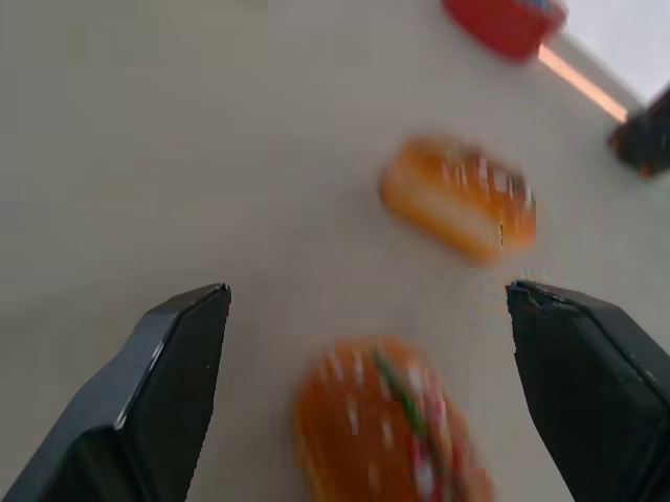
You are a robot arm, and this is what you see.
length of the orange snack seen at x=452, y=190 ... 3.2 inches
the orange snack seen at x=452, y=190_width ... 1.8 inches
depth of the orange snack seen at x=452, y=190 ... 7.4 inches
